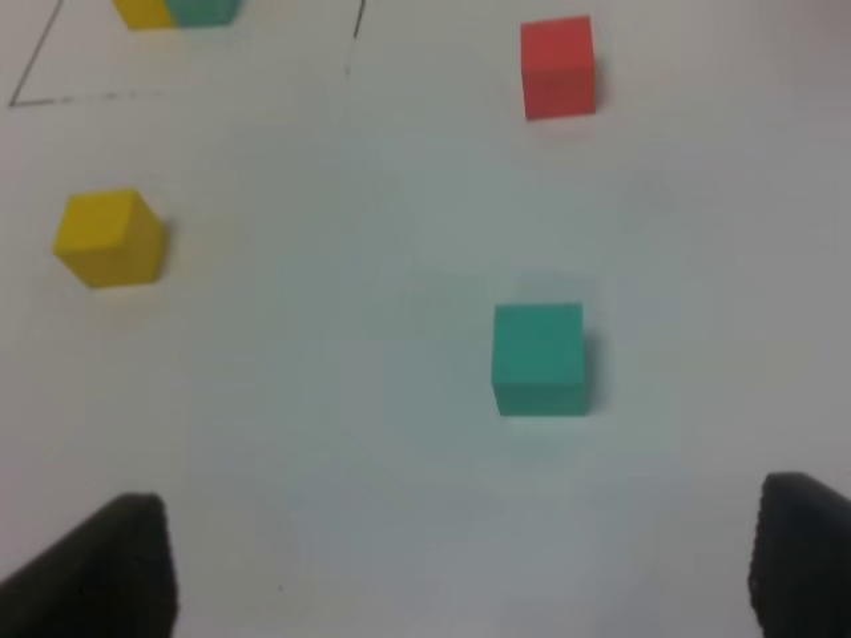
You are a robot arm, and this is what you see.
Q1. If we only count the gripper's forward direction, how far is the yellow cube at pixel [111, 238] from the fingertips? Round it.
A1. roughly 32 centimetres

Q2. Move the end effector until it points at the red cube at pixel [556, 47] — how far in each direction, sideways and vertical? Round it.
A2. right: 7 centimetres / up: 4 centimetres

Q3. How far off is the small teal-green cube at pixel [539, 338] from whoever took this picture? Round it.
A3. roughly 36 centimetres

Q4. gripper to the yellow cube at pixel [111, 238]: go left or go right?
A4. left

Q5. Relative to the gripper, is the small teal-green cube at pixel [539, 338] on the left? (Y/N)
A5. N

